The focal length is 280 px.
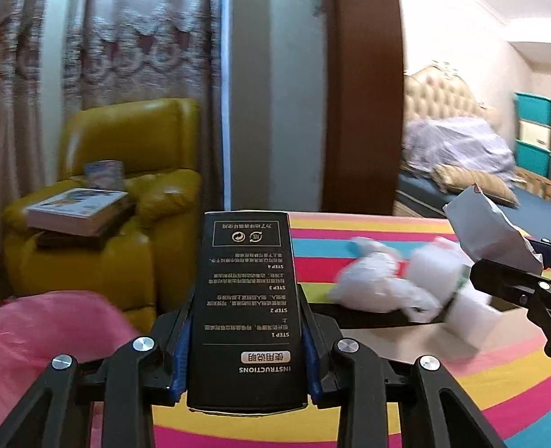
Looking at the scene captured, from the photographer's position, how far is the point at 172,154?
4.436 feet

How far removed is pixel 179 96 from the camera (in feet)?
4.994

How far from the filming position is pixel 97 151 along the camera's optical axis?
123.8 centimetres

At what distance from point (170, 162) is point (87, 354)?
127.1 centimetres

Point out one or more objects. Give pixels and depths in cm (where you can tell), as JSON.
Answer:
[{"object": "yellow armchair", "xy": [119, 215], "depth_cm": 101.5}, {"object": "striped table", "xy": [372, 420], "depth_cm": 5.1}, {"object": "pink-lined bin", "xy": [20, 359]}, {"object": "tall black box", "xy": [247, 314], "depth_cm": 9.4}]

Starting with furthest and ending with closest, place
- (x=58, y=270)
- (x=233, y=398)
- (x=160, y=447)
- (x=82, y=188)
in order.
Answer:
(x=82, y=188)
(x=58, y=270)
(x=160, y=447)
(x=233, y=398)

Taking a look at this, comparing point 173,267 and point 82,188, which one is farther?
point 82,188

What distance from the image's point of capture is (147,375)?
2.55 inches

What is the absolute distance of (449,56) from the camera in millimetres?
1893

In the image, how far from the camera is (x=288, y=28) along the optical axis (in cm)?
103.2

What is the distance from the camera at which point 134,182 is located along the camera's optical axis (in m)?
1.243

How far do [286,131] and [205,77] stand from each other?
0.721m

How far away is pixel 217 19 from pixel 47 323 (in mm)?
1767

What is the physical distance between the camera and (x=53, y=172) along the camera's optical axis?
1.198 m

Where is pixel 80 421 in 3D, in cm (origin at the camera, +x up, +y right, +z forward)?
(-5.5, -5.2, 4.7)

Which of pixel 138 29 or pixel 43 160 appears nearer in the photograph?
pixel 43 160

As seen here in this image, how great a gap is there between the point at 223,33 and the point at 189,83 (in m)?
0.385

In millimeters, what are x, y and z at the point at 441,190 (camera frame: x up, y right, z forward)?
(190, 950, 1368)
